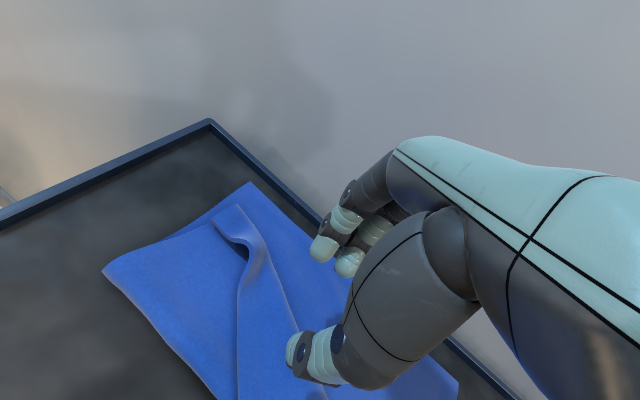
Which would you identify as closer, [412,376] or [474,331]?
[412,376]

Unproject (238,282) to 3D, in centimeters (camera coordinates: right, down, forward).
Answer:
(-7.1, 7.2, 26.9)

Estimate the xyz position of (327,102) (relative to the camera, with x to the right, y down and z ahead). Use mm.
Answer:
(8, -105, 331)

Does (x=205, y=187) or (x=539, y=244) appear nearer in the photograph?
(x=539, y=244)

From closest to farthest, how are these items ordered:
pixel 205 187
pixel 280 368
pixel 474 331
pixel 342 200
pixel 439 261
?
pixel 439 261 < pixel 342 200 < pixel 280 368 < pixel 205 187 < pixel 474 331

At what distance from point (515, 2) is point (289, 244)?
278mm

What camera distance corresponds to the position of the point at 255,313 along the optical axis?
0.835ft

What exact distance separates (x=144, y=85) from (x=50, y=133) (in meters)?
0.364

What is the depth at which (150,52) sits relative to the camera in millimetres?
404

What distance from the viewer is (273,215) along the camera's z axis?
0.335 meters

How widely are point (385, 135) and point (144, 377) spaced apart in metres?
0.287

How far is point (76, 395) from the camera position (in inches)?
7.34

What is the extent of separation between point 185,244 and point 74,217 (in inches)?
3.26

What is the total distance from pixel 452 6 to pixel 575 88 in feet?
0.371

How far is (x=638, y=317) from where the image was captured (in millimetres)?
48

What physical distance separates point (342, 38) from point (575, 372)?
299mm

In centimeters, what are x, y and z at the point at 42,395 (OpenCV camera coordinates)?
(-16.1, 11.4, 17.9)

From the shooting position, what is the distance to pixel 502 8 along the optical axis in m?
0.230

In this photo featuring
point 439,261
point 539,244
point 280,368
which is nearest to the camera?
point 539,244

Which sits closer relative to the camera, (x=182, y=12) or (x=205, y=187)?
(x=205, y=187)

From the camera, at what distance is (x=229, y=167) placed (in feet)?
1.136

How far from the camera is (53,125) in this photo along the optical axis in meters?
0.614

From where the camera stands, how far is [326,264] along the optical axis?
0.336 meters
